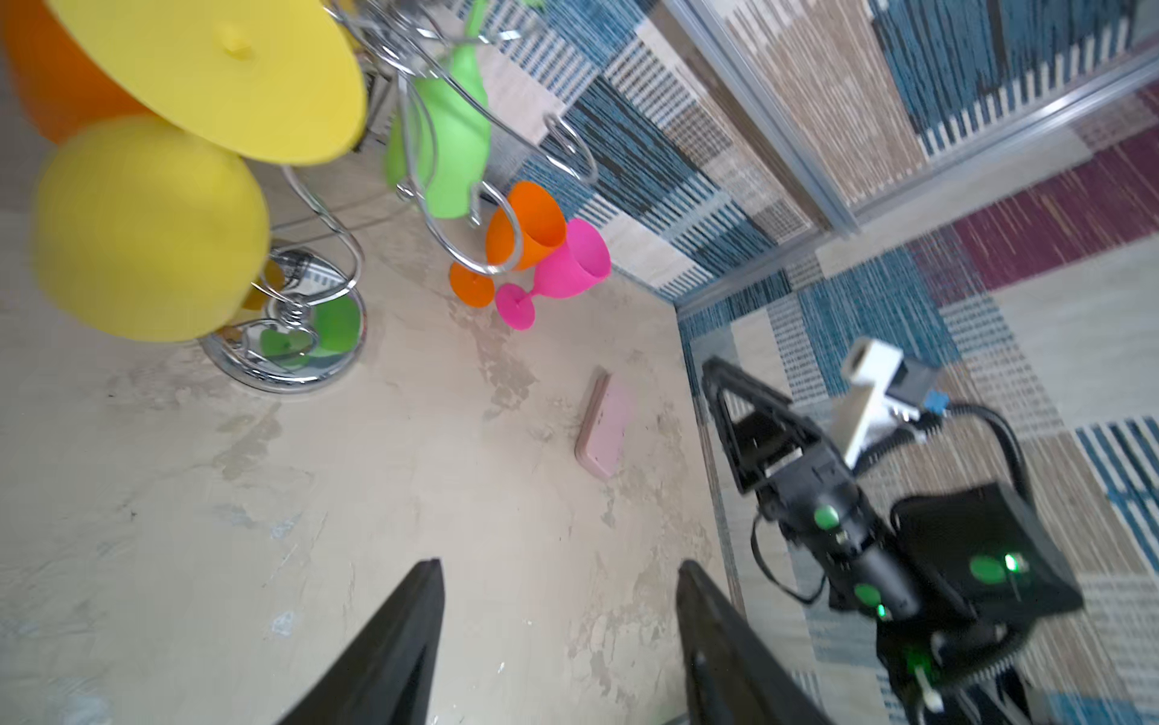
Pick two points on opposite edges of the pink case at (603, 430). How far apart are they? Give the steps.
Physical span ≈ 16.2 cm
Edges: (592, 473), (617, 378)
Span in pixels = √((617 - 592)² + (473 - 378)²) = 98 px
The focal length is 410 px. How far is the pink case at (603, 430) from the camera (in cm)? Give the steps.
Distance = focal length · physical span / span in pixels = 410 · 16.2 / 98 = 67.8 cm
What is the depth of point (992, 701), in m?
0.261
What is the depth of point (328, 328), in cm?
41.8
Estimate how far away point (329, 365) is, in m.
0.409
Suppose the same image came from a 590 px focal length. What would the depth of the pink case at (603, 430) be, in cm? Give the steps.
Distance = focal length · physical span / span in pixels = 590 · 16.2 / 98 = 97.5 cm
